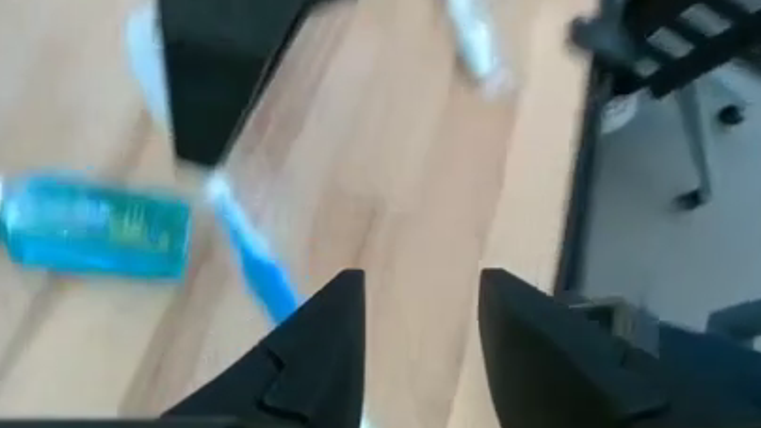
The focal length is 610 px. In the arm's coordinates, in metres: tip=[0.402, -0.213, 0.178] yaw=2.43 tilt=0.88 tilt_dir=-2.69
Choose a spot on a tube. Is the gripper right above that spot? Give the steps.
Tube: at (469, 19)
Where the gripper would land: (211, 390)
Offset right in the image ≈ 0.128 m
Offset up in the image ≈ 0.217 m
Image right, in the arm's axes = (cos(yaw), sin(yaw)) = (cos(2.43), sin(2.43)) = (-0.757, 0.653)
Image up, in the arm's axes = (-sin(yaw), cos(yaw)) = (-0.653, -0.757)
Move = offset right × image right + offset up × image up = 0.128 × (-0.757, 0.653) + 0.217 × (-0.653, -0.757) = (-0.239, -0.081) m
Target = tip + move = (0.402, -0.213) + (-0.239, -0.081) = (0.163, -0.294) m
Distance to move = √((-0.239)² + (-0.081)²) = 0.252 m
Lined up (within 0.02 m)? 0.252 ≥ 0.02, so no
